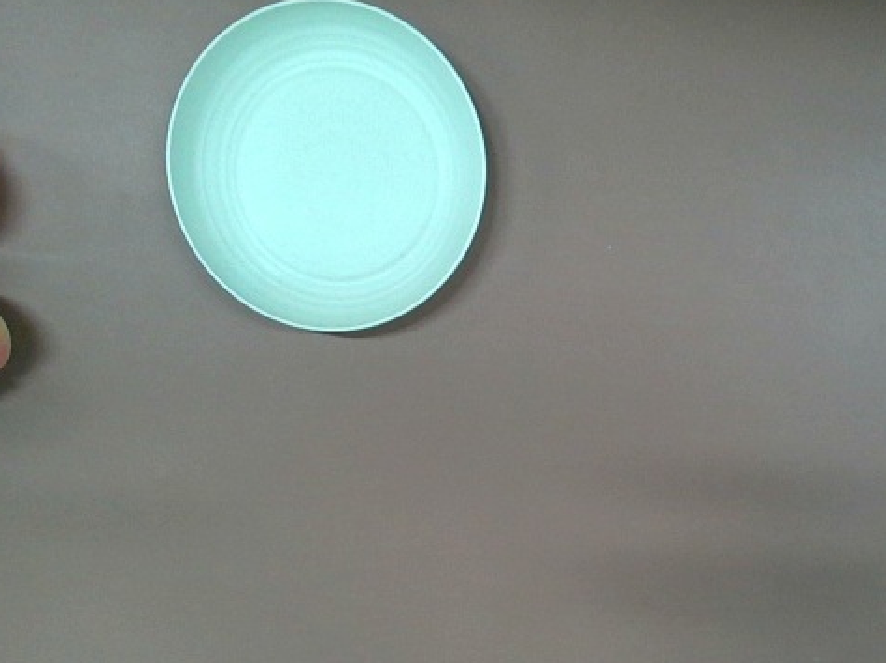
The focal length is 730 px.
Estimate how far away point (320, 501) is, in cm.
57.9
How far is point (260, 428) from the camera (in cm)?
56.9
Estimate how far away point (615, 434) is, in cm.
56.8
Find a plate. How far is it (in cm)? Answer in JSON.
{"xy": [324, 152], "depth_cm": 53.0}
